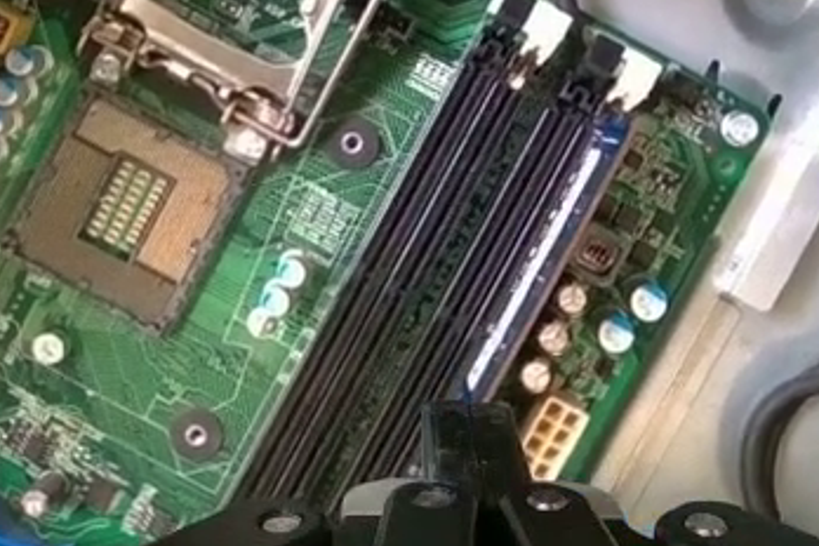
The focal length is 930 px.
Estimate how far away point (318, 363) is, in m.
0.20
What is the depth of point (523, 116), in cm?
20.5
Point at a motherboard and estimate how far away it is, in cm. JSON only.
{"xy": [356, 147], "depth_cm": 20.6}
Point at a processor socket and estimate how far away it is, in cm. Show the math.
Location: (135, 205)
Edge pixels: (45, 165), (206, 253)
Apparent span = √((206 - 45)² + (253 - 165)²) = 183 px
True span ≈ 4.1 cm
Distance = focal length · true span / apparent span = 930 · 4.1 / 183 = 20.8 cm
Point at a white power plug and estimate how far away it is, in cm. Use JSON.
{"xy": [547, 436], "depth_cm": 19.7}
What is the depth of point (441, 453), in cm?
13.7
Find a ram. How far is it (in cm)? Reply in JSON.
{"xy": [570, 212], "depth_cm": 17.7}
